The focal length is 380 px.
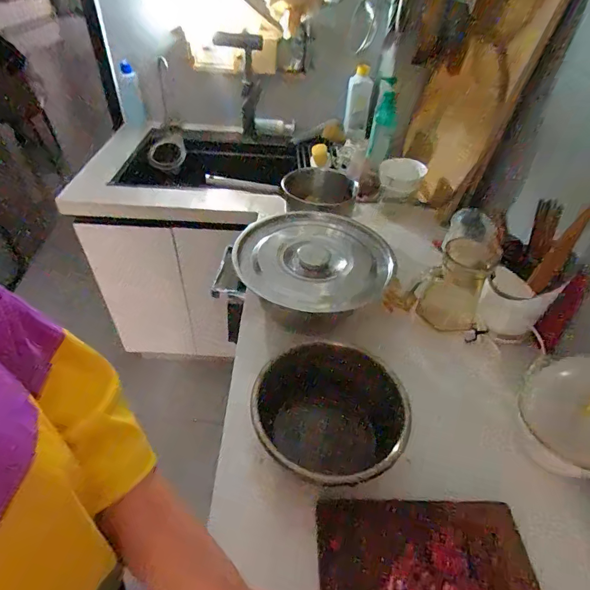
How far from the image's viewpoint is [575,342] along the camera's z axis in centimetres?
66.8

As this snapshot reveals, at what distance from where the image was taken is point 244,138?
1.368 meters

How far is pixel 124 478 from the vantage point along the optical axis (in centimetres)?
29.3

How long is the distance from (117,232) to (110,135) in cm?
55.3

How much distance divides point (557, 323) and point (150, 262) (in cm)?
104.7

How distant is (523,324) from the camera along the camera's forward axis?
2.333 feet

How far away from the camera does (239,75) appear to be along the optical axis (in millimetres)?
1297

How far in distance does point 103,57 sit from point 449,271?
1.347 m

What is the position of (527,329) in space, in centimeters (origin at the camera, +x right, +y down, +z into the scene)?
(43.2, 6.4, 71.0)

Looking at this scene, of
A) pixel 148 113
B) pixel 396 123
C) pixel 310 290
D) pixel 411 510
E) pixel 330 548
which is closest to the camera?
pixel 330 548

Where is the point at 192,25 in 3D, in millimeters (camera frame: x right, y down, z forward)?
(-328, -865, 1227)

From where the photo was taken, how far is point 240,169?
140.0 cm

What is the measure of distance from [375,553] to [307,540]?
0.217m

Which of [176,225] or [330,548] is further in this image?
[176,225]

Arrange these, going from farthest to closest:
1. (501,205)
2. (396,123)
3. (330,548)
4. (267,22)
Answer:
(267,22) → (396,123) → (501,205) → (330,548)

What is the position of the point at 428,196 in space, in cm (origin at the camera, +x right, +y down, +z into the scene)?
(37.0, -27.1, 105.6)

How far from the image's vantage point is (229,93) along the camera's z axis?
1335 millimetres

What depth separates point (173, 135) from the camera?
4.450 ft

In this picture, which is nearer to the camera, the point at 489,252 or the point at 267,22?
the point at 489,252

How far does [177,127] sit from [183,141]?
0.153 ft

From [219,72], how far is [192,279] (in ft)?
2.373

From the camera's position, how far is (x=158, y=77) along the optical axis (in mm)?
1285

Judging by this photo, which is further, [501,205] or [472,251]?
[501,205]
